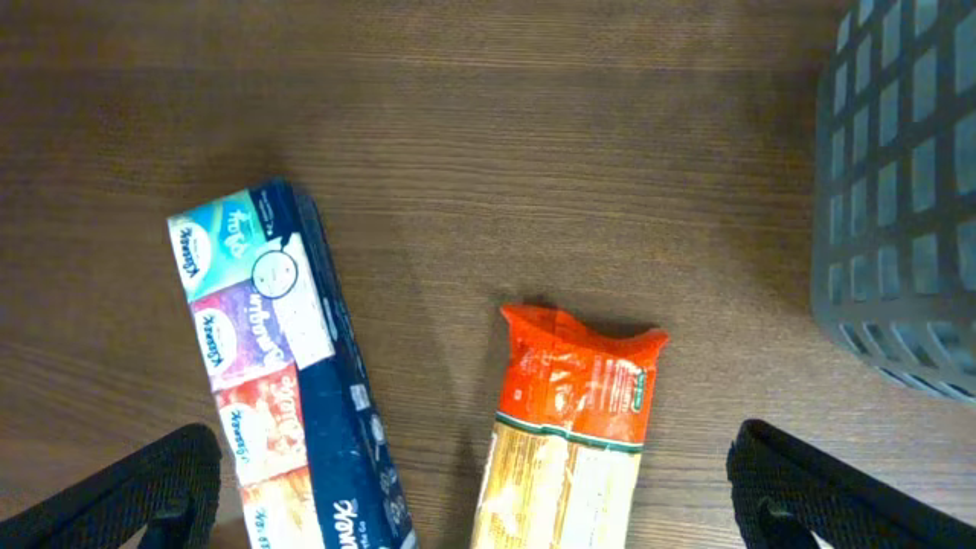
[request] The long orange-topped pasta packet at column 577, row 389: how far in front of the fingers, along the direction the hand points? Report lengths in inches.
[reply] Roughly 5.7 in.
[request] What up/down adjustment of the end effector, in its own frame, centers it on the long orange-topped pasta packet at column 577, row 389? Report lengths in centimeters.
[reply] The gripper should go 10.2 cm down.
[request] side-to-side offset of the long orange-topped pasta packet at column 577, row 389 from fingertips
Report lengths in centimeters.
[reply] 4.8 cm to the right, approximately.
